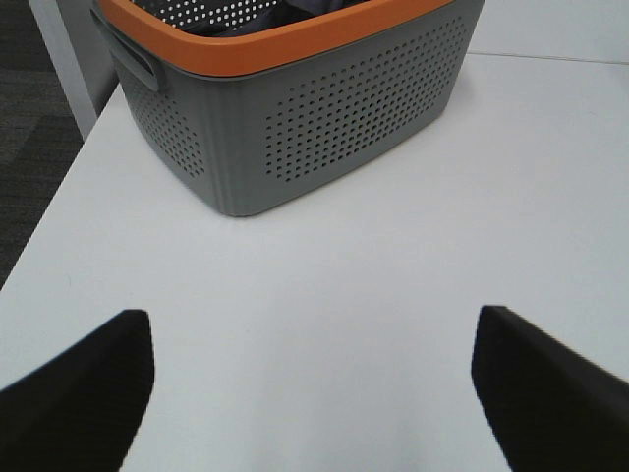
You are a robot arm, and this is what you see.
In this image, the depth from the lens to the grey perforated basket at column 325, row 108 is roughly 41.9 centimeters.
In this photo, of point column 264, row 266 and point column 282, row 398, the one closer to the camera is point column 282, row 398.
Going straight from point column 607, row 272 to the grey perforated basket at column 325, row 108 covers 29.9 centimeters.
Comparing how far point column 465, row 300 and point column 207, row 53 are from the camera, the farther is point column 465, row 300.
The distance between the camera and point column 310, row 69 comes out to 37.4 centimeters.
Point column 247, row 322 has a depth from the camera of 39.9 centimeters.
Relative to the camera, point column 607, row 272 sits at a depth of 44.9 centimeters.
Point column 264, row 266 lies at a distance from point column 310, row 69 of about 17.6 centimeters.
